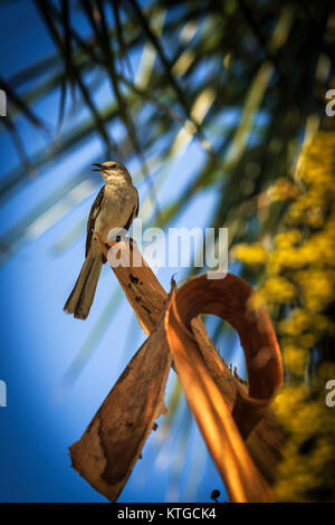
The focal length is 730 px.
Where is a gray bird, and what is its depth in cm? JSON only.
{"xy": [103, 222], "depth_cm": 103.3}
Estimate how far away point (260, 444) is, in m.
0.527
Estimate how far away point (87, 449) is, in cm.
52.6
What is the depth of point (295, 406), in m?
0.489
